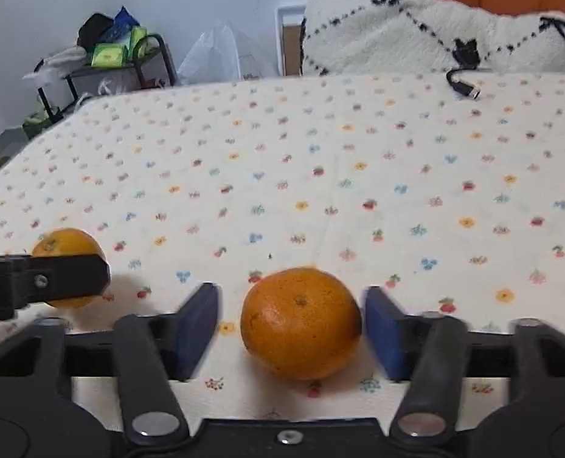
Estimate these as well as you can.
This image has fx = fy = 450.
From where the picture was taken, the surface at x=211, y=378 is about 7 in away.
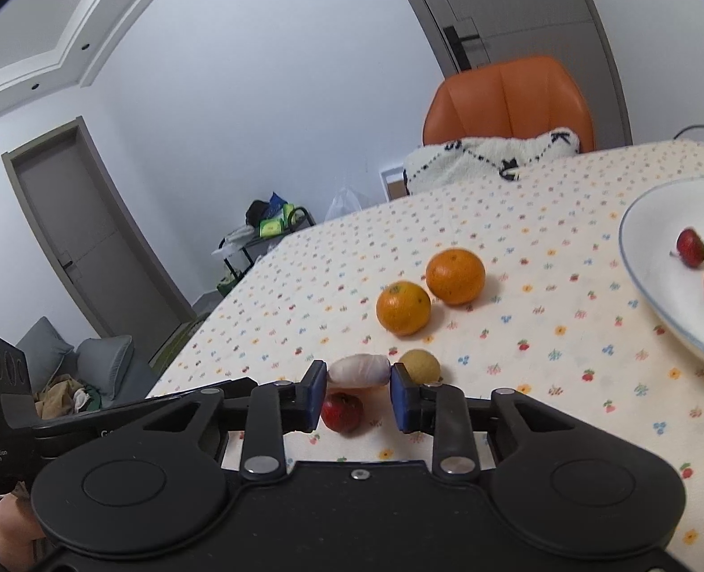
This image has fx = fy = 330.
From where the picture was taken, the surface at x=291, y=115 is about 66 in away.
